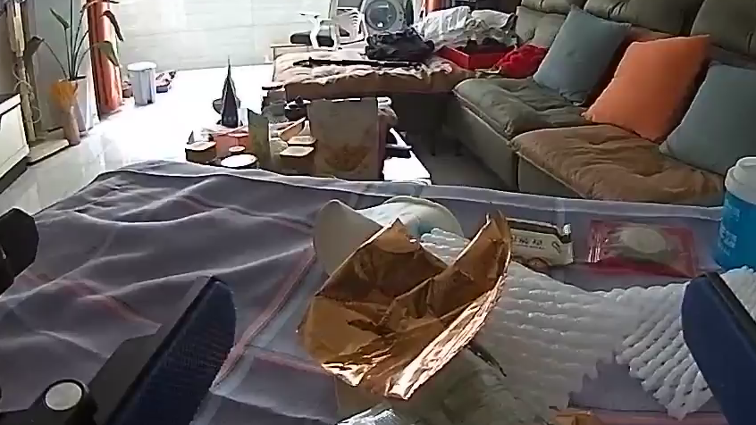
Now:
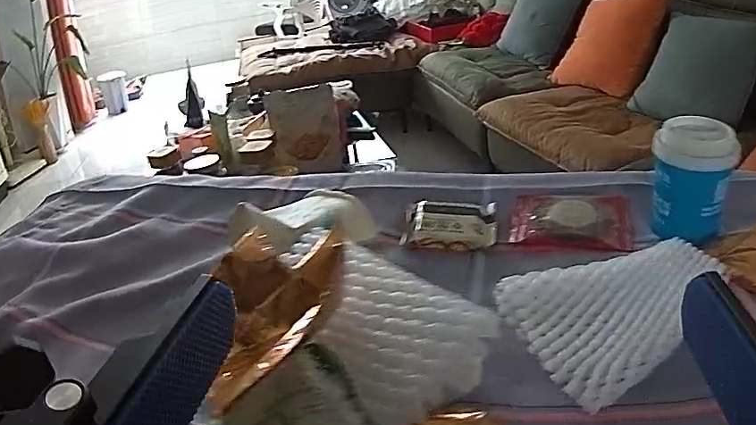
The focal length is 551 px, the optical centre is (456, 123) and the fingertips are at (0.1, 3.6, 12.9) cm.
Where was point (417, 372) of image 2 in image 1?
[566, 362]
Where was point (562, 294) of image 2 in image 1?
[645, 310]
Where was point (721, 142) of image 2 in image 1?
out of view
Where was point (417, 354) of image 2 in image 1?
[564, 345]
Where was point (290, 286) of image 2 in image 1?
[443, 278]
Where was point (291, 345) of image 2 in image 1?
[469, 332]
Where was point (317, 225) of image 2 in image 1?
[412, 228]
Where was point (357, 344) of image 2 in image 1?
[505, 332]
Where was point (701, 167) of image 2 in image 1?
out of view
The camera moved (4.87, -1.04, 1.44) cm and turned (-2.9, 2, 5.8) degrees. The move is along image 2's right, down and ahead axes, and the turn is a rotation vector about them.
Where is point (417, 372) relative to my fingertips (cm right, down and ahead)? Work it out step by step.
Same point in image 1: (566, 362)
Lens distortion: too large to triangulate
Depth ≈ 15.9 cm
Right of the camera ≈ -1.2 cm
Down from the camera ≈ 7.8 cm
From the fingertips = (right, down, depth) − fingertips = (-1.2, 7.8, 15.9) − (0.1, 3.6, 12.9) = (-1.3, 4.2, 3.0) cm
If I closed now, would that point be between the fingertips? no
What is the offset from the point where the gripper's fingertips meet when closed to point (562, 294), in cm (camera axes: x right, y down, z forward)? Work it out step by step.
Same point in image 1: (645, 310)
Lens distortion: too large to triangulate
Depth ≈ 26.8 cm
Right of the camera ≈ 5.4 cm
Down from the camera ≈ 8.7 cm
From the fingertips = (right, down, depth) − fingertips = (5.4, 8.7, 26.8) − (0.1, 3.6, 12.9) = (5.3, 5.1, 13.9) cm
If I closed now, would that point be between the fingertips? no
